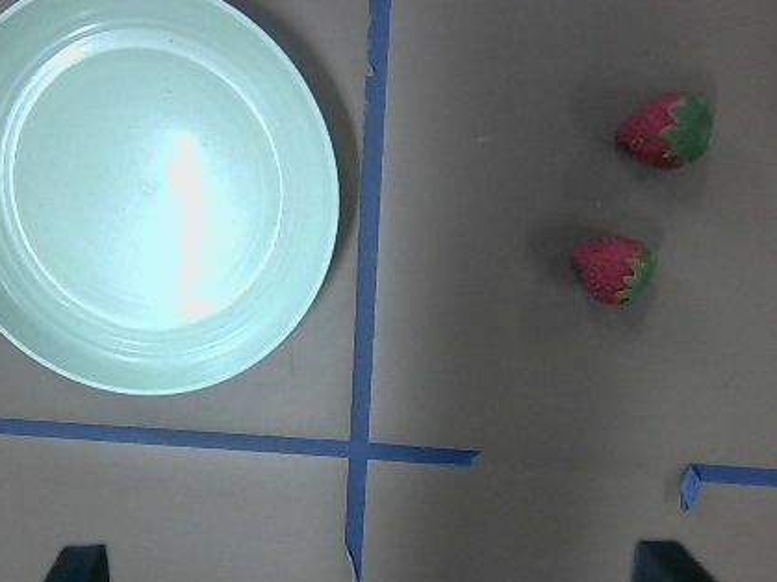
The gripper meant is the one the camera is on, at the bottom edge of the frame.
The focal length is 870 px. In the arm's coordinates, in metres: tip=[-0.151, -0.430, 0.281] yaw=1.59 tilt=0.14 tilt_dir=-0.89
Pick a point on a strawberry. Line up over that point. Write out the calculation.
Strawberry: pixel (668, 132)
Spot straight below the gripper: (404, 267)
Gap right in the image ≈ 0.109 m
Gap up in the image ≈ 0.065 m
Image right, in the arm's axes = (cos(yaw), sin(yaw)) = (cos(1.59), sin(1.59)) = (-0.019, 1.000)
Image up, in the arm's axes = (-sin(yaw), cos(yaw)) = (-1.000, -0.019)
Move = gap right × image right + gap up × image up = 0.109 × (-0.019, 1.000) + 0.065 × (-1.000, -0.019) = (-0.067, 0.108) m
New position = tip + move = (-0.151, -0.430) + (-0.067, 0.108) = (-0.218, -0.322) m
Length of the move = √((-0.067)² + 0.108²) = 0.127 m
Lined up before the move (within 0.02 m)? 0.127 ≥ 0.02, so no
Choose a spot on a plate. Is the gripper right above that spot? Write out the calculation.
Plate: pixel (136, 199)
Spot straight below the gripper: (404, 267)
Gap right in the image ≈ -0.130 m
Gap up in the image ≈ 0.035 m
Image right, in the arm's axes = (cos(yaw), sin(yaw)) = (cos(1.59), sin(1.59)) = (-0.019, 1.000)
Image up, in the arm's axes = (-sin(yaw), cos(yaw)) = (-1.000, -0.019)
Move = gap right × image right + gap up × image up = -0.130 × (-0.019, 1.000) + 0.035 × (-1.000, -0.019) = (-0.033, -0.131) m
New position = tip + move = (-0.151, -0.430) + (-0.033, -0.131) = (-0.184, -0.561) m
Length of the move = √((-0.033)² + (-0.131)²) = 0.135 m
Lined up (within 0.02 m)? 0.135 ≥ 0.02, so no
